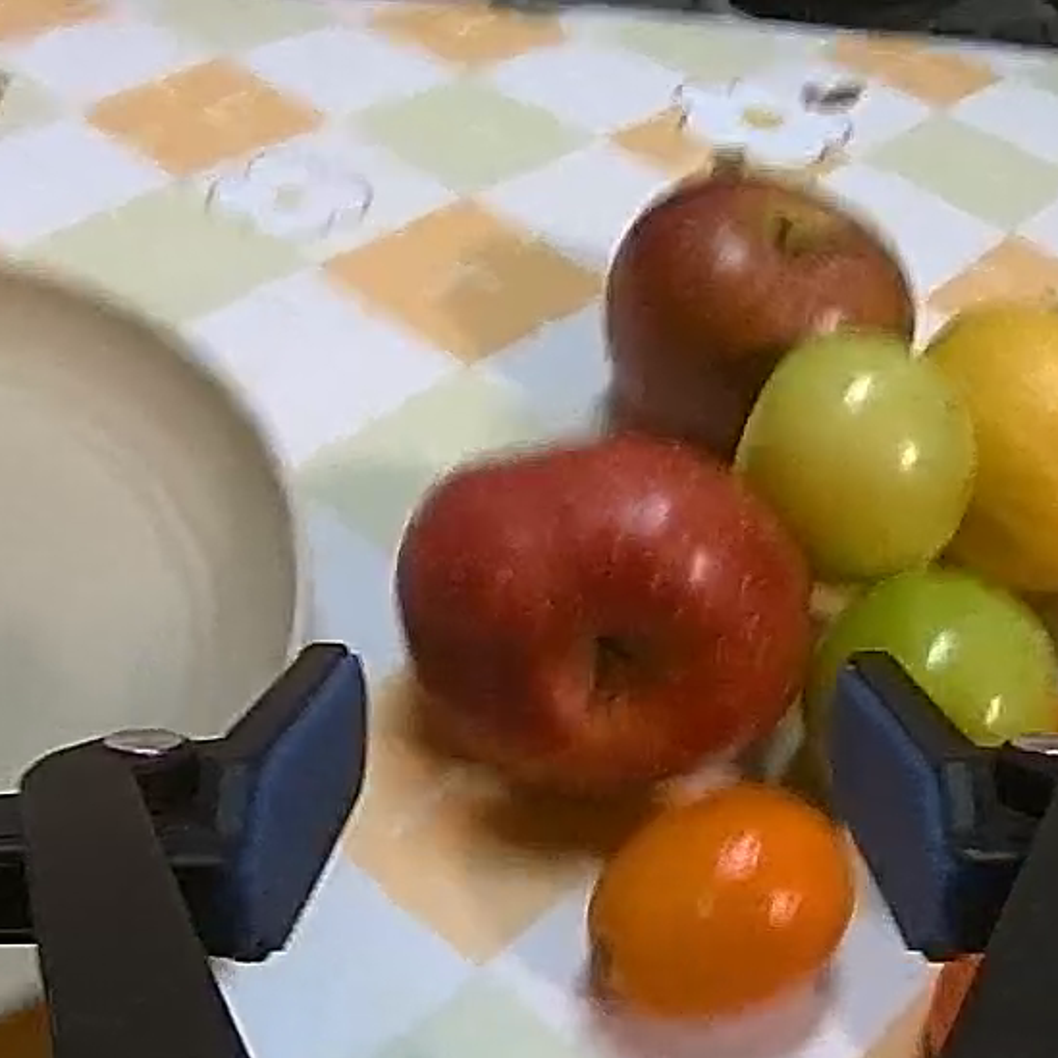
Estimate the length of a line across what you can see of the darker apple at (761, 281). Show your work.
True size ≈ 5.7 cm
Edges: (609, 384), (856, 218)
Apparent size = √((856 - 609)² + (384 - 218)²) = 298 px
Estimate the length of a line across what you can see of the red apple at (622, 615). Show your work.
True size ≈ 5.9 cm
Edges: (408, 662), (808, 576)
Apparent size = √((808 - 408)² + (662 - 576)²) = 409 px
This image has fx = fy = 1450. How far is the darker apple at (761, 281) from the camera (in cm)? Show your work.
Distance = focal length · true size / apparent size = 1450 · 5.7 / 298 = 27.7 cm
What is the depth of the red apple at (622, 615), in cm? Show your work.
Distance = focal length · true size / apparent size = 1450 · 5.9 / 409 = 20.9 cm
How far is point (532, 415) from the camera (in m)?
0.296
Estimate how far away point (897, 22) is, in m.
1.362
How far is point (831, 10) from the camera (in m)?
1.397
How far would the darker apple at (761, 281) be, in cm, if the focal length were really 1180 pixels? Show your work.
Distance = focal length · true size / apparent size = 1180 · 5.7 / 298 = 22.6 cm
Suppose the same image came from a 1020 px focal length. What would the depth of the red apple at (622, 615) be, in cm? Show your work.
Distance = focal length · true size / apparent size = 1020 · 5.9 / 409 = 14.7 cm
